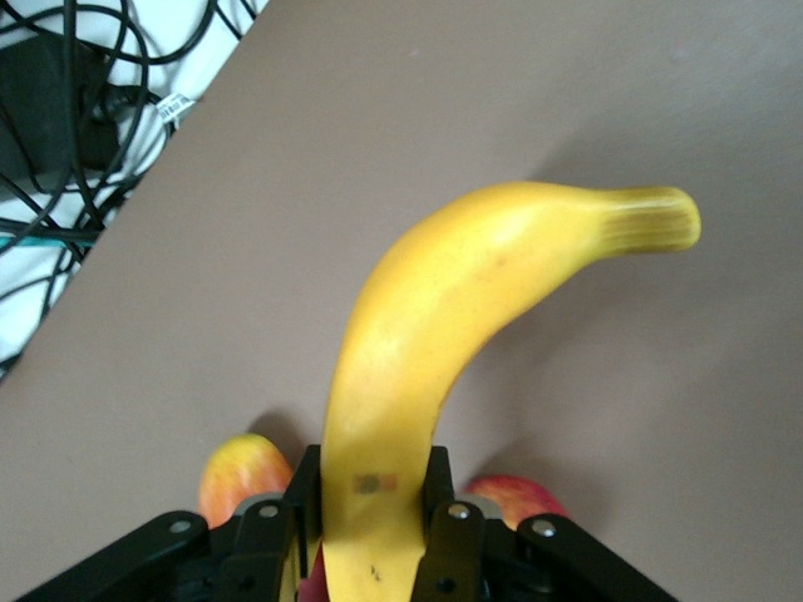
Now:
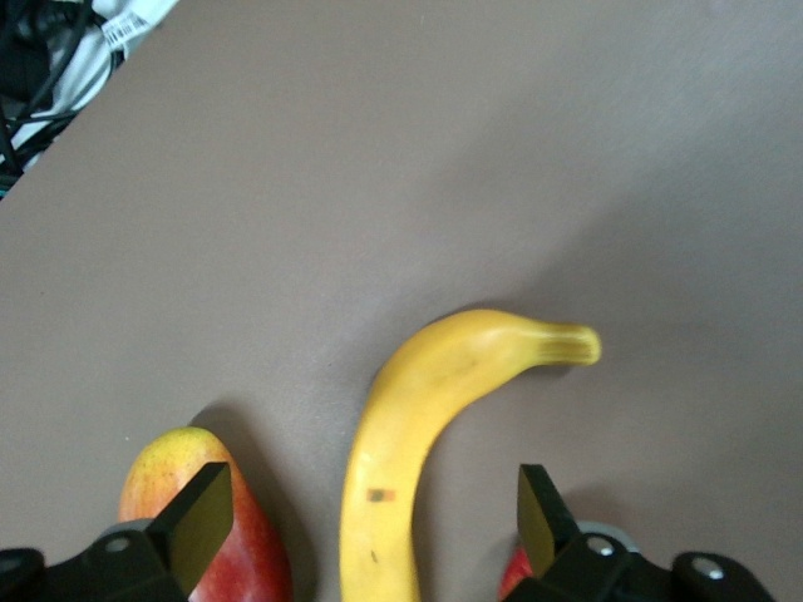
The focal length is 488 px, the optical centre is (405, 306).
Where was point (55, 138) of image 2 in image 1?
[127, 194]
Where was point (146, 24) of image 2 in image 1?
[190, 100]
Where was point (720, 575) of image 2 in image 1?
on the gripper
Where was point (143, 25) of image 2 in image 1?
[188, 101]
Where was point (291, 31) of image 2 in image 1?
[309, 97]
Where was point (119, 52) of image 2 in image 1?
[171, 123]
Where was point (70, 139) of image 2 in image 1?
[138, 198]
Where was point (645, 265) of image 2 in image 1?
[623, 288]
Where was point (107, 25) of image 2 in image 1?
[160, 104]
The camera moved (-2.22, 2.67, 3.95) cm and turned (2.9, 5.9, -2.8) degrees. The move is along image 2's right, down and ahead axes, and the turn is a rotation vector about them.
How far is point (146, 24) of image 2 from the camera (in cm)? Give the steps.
Same point in image 1: (190, 100)
Lens distortion: small
With the camera's turn undone = (190, 100) rotated by (-2.9, -5.9, 2.8) degrees = (143, 107)
Shift in y = 107 - 24 = 83 px
Pixels from centre = 107 - 306 = -199 px
Depth = (focal length × move down - pixels from centre × move ahead) / shift = (488 × 2.67 - (-199) × 3.95) / 83 = (1302.96 - (-786.05)) / 83 = 2089.01 / 83 = 25.2 cm
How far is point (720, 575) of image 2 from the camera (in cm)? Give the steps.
Same point in image 1: it moves with the camera, so can't triangulate
Depth ≈ 9.3 cm
